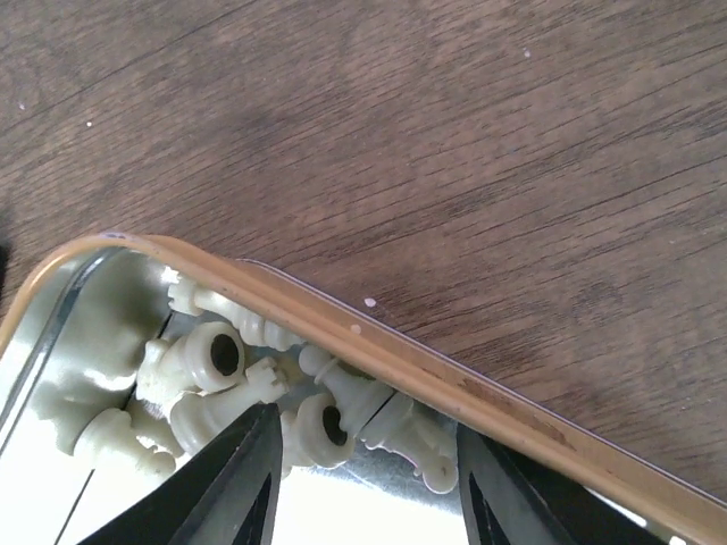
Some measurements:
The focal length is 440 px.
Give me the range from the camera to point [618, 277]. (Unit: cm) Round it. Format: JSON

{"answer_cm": 11}

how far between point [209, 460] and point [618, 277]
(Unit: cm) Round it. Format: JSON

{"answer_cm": 11}

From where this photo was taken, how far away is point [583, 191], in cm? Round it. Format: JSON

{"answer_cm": 12}

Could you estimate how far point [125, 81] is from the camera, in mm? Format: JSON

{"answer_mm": 141}

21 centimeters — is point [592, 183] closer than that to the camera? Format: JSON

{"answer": true}

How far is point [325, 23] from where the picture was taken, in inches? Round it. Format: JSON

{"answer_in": 5}

